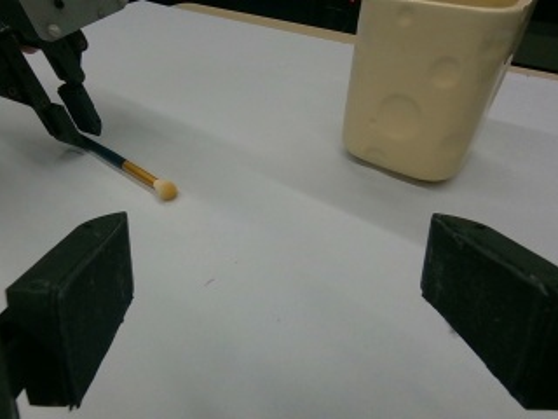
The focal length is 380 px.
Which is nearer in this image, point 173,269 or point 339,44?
point 173,269

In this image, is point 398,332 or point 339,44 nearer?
point 398,332

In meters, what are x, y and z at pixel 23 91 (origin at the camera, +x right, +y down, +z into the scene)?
(-0.166, -0.077, 0.230)

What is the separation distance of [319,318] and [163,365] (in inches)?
2.94

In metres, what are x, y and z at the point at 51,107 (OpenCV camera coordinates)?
(-0.159, -0.071, 0.250)

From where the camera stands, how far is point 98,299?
0.074m

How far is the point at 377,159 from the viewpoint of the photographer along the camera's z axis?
0.876 ft

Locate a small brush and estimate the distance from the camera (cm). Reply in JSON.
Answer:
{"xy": [128, 166], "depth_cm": 25.8}

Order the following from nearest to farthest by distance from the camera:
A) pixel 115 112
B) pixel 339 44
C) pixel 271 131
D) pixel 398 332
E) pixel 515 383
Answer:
pixel 515 383 → pixel 398 332 → pixel 271 131 → pixel 115 112 → pixel 339 44

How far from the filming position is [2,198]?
24.2 centimetres

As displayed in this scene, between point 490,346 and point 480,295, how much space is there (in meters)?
0.010

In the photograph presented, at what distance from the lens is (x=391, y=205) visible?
0.247 meters

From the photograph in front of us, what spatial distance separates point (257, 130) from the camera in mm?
318

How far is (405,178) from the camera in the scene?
0.269m

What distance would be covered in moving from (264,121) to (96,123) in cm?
13.7

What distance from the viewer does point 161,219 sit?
231 millimetres

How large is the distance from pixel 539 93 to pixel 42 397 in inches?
17.45

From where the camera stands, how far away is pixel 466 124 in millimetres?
230
